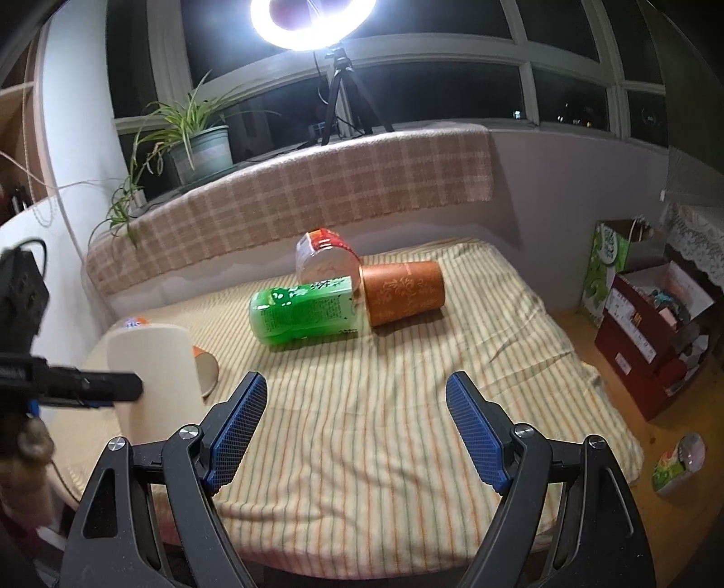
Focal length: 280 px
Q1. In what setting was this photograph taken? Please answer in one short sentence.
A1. It was taken indoors, beside a row of windows that look out on darkness.

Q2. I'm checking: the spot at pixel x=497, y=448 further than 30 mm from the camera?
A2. yep

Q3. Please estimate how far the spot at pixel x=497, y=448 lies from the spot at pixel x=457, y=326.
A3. 218 mm

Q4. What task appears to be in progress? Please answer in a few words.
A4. Manipulating containers with a gripper

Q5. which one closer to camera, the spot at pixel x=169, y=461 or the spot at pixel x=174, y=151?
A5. the spot at pixel x=169, y=461

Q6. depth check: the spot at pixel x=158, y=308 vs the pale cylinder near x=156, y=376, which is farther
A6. the spot at pixel x=158, y=308

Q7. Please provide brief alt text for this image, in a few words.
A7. Open gripper facing containers on a cloth-covered surface

